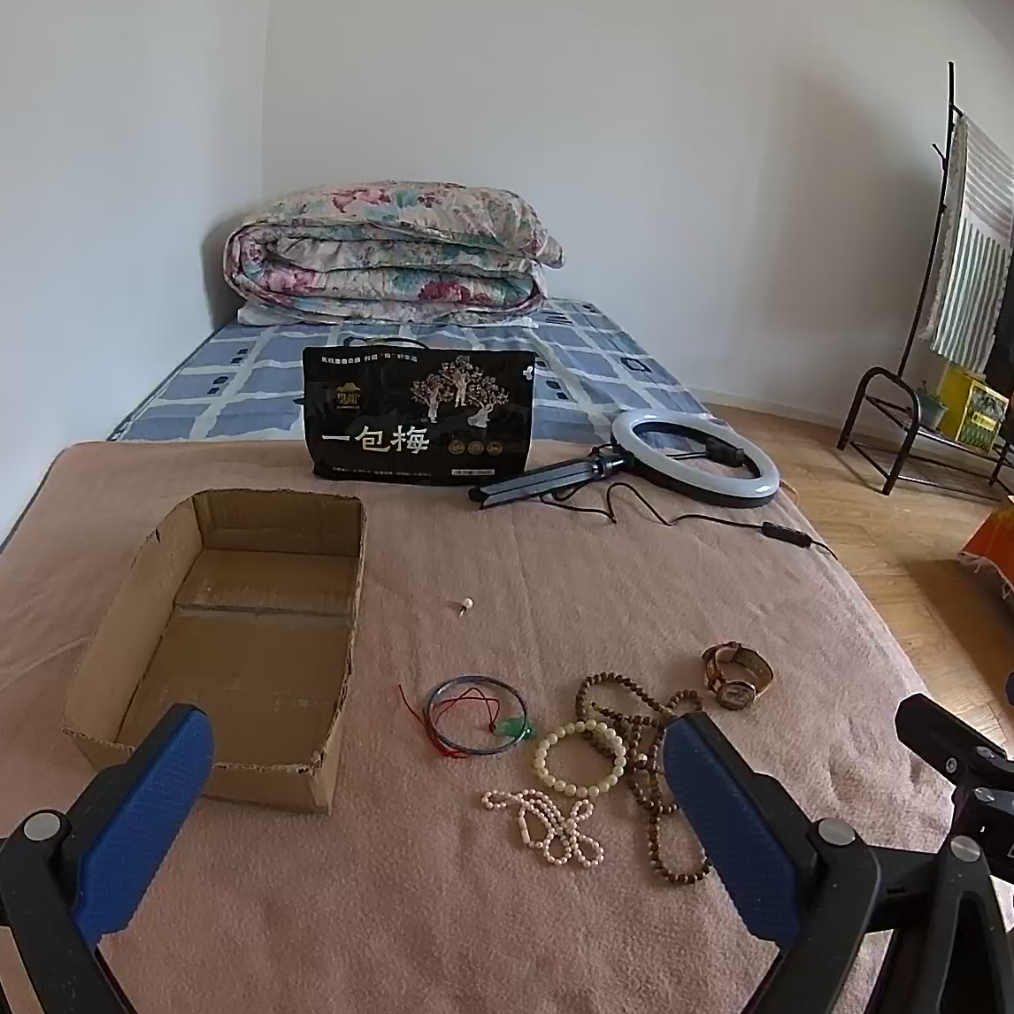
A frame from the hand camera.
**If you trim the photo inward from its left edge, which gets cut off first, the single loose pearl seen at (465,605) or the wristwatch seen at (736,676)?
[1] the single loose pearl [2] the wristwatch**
1

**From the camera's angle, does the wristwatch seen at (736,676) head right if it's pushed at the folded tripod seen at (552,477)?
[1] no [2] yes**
1

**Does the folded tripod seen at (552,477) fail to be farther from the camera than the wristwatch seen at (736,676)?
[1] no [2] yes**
1

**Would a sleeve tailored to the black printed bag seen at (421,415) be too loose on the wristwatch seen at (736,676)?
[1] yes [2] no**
1

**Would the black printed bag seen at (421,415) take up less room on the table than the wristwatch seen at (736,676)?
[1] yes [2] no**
2

